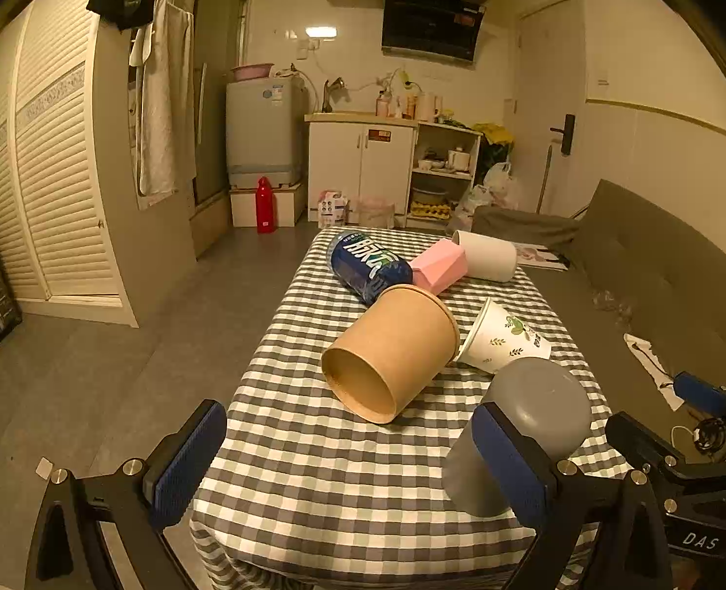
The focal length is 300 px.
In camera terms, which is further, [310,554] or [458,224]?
[458,224]

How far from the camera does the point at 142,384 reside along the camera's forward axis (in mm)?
785

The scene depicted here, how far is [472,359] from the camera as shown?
267mm

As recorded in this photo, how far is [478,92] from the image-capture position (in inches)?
76.30

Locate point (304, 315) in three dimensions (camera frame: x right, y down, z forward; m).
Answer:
(-0.067, 0.024, 0.344)

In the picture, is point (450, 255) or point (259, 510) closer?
point (259, 510)

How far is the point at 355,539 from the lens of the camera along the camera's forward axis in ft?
0.469

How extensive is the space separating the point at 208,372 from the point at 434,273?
0.839 m

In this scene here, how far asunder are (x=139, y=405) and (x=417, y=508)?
950mm

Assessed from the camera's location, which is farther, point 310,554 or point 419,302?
point 419,302

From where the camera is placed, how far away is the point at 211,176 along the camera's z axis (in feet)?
5.451

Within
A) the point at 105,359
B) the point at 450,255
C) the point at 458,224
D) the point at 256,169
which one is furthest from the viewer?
the point at 458,224

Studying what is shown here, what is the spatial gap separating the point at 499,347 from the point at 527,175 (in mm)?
2051

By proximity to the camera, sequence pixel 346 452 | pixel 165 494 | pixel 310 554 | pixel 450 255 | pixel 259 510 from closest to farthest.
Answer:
pixel 165 494, pixel 310 554, pixel 259 510, pixel 346 452, pixel 450 255

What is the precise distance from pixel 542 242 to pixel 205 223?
6.119 feet

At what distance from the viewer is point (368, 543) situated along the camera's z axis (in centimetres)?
14.1

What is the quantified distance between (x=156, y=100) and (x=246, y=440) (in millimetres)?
1354

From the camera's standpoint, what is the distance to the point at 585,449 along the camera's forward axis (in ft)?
0.646

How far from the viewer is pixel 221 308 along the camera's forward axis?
118.8 centimetres

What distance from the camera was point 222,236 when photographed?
1877 millimetres

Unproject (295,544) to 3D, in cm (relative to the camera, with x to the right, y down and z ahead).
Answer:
(-4.0, 15.4, 13.6)

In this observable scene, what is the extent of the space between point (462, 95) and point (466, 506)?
8.674 feet

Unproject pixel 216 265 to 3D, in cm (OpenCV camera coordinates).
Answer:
(-80.3, -17.6, 152.1)
